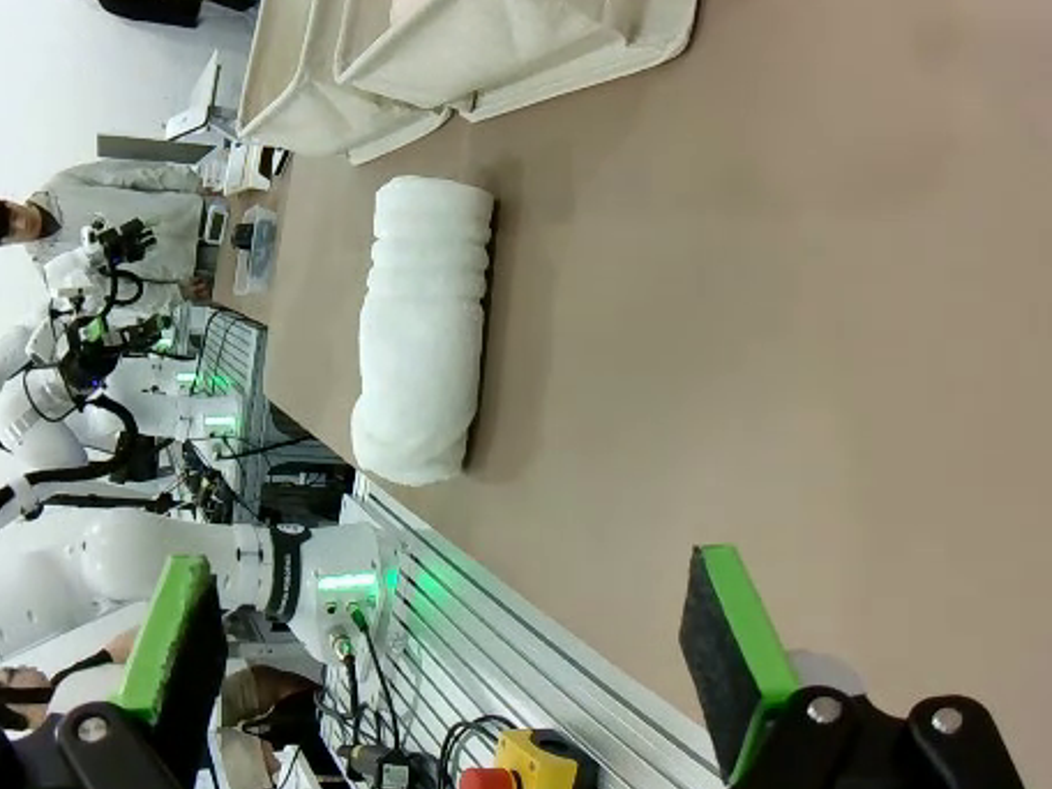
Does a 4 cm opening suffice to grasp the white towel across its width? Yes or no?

no

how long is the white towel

~21.2 cm

